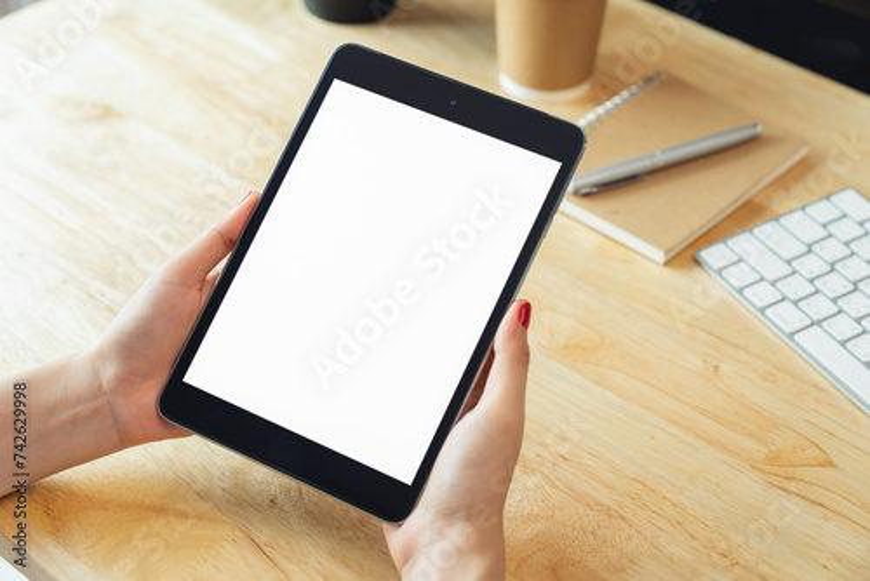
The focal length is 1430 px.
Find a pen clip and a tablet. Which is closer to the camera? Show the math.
Pen clip: at (608, 185), depth ≈ 83.2 cm
Tablet: at (371, 279), depth ≈ 70.1 cm
Comparison: 70.1 < 83.2
Closer to the camera: tablet
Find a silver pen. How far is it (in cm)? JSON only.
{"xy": [660, 160], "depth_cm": 83.9}
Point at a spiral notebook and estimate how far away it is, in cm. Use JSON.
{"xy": [681, 185], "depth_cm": 83.5}
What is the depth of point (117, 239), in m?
0.82
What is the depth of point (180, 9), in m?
0.98
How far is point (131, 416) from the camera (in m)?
0.71
